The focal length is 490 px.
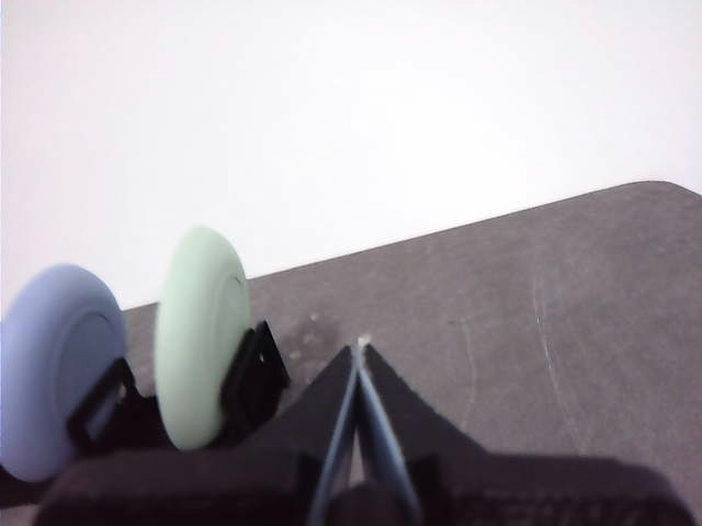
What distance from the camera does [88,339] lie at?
0.468 meters

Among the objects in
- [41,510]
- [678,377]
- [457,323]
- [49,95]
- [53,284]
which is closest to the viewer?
[41,510]

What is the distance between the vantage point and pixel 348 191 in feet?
2.577

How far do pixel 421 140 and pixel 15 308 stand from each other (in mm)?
557

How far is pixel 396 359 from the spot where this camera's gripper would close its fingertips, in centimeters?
39.8

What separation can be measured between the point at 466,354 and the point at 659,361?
166mm

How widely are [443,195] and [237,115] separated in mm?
339

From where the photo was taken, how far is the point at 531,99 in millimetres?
721

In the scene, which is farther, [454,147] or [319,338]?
[454,147]

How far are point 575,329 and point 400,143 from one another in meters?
0.393

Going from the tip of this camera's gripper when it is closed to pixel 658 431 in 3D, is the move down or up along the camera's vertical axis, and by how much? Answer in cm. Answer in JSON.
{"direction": "down", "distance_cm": 9.6}

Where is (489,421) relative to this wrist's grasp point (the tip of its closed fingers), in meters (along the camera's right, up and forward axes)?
(0.107, -0.106, 0.276)

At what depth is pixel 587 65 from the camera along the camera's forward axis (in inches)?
27.52

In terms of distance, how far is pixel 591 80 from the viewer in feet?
2.320

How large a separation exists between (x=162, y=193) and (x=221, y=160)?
0.372 feet

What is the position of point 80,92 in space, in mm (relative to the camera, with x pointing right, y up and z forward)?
(-413, 251, 736)

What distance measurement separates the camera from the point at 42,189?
31.42 inches

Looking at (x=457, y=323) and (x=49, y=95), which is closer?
(x=457, y=323)

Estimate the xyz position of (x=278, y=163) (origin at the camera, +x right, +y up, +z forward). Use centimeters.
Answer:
(-12.7, 15.3, 77.1)

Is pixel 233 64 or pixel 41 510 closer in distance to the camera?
pixel 41 510

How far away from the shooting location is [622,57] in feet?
2.272

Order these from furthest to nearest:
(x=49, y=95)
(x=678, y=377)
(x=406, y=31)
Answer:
(x=49, y=95), (x=406, y=31), (x=678, y=377)

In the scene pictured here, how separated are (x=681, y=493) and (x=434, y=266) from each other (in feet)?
1.376

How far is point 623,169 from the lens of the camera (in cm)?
75.8

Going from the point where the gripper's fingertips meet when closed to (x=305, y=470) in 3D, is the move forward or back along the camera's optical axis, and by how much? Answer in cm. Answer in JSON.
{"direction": "back", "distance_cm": 7.1}

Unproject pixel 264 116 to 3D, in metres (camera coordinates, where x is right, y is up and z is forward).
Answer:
(-0.142, 0.217, 0.742)

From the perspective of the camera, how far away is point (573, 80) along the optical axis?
27.89 inches
